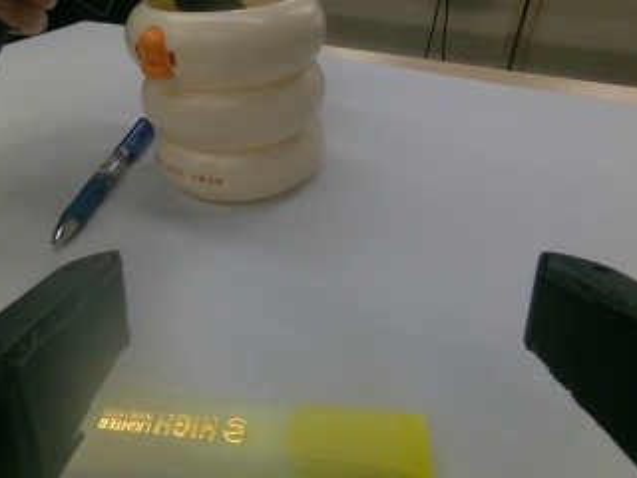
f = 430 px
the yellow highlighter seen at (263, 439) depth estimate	5.0 in
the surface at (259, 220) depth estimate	9.1 in
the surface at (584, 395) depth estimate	3.3 in
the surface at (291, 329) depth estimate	6.9 in
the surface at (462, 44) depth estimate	54.2 in
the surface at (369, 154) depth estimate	11.3 in
